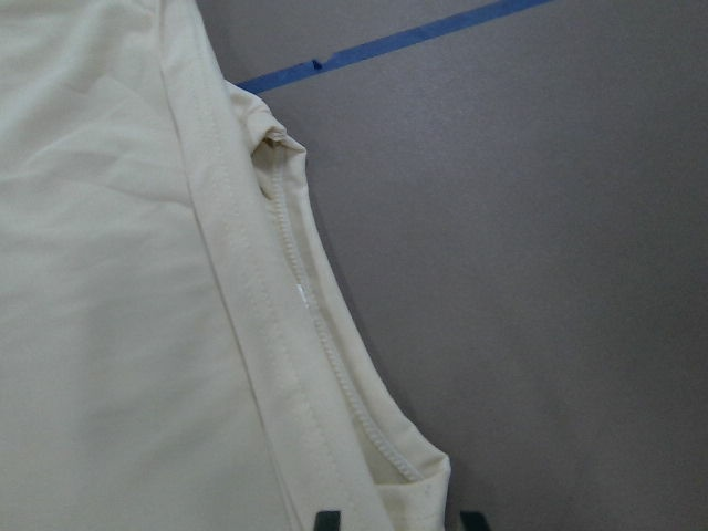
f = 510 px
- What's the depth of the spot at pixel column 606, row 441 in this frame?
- 19.2 cm.
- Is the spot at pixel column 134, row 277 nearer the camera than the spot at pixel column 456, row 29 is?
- Yes.
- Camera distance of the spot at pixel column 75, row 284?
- 23.3 cm.
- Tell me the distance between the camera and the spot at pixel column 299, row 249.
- 23.1 cm.
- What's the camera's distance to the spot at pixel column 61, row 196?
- 25.4 cm.
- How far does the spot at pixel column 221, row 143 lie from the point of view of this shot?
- 24.4 cm.
